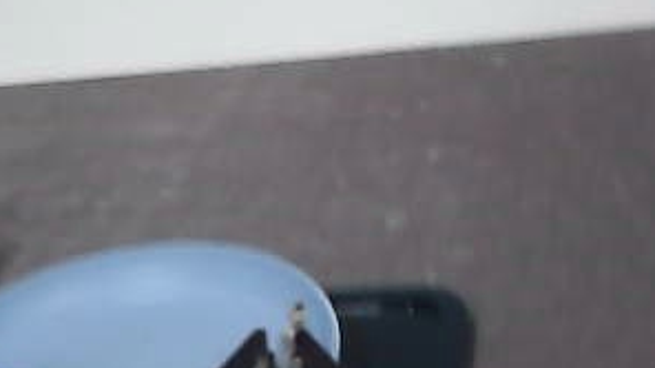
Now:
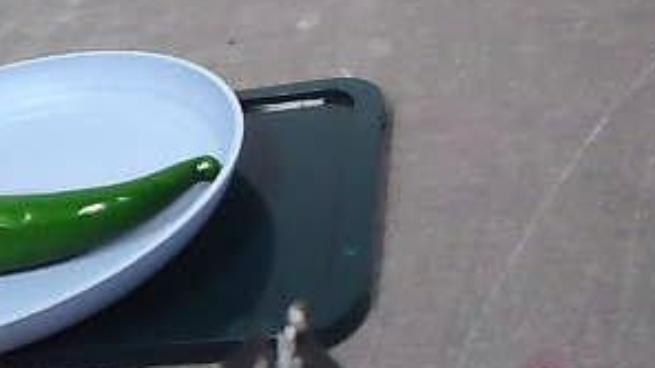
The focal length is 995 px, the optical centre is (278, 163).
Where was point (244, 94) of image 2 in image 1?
[335, 292]
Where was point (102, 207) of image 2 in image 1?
out of view
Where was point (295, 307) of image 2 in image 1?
out of view
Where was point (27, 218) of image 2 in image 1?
out of view
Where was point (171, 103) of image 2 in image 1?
[270, 301]
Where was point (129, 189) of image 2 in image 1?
out of view
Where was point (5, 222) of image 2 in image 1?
out of view
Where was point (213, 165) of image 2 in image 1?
out of view
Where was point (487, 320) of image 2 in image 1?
out of view
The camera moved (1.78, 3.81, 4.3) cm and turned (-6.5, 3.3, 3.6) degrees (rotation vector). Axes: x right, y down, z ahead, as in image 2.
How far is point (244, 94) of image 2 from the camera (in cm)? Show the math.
Same point in image 1: (335, 292)
Lens distortion: small
Corrected for the turn = (335, 292) rotated by (6.5, -3.3, -3.6) degrees = (282, 176)
Disparity in y = 176 − 94 = 82 px
Pixels from centre = 176 − 163 = 13 px
Depth = (focal length × move down − pixels from centre × move ahead) / disparity = (995 × 3.81 − 13 × 4.3) / 82 = (3790.95 − 55.9) / 82 = 3735.05 / 82 = 45.5 cm
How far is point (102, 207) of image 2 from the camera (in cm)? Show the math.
Same point in image 1: out of view, so can't triangulate
Depth by eye ≈ 35.5 cm
